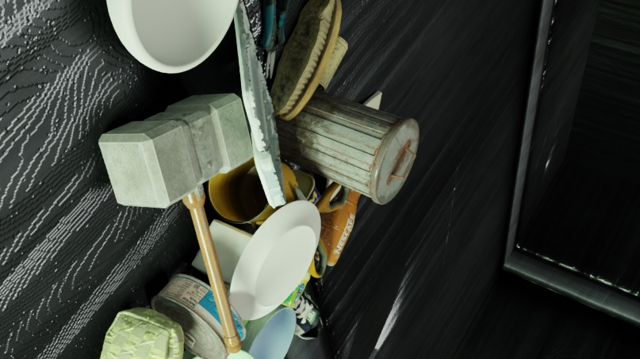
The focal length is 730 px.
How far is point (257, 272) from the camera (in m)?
1.037
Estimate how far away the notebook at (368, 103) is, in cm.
132.5
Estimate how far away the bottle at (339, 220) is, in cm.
121.2
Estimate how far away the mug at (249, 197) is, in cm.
101.3
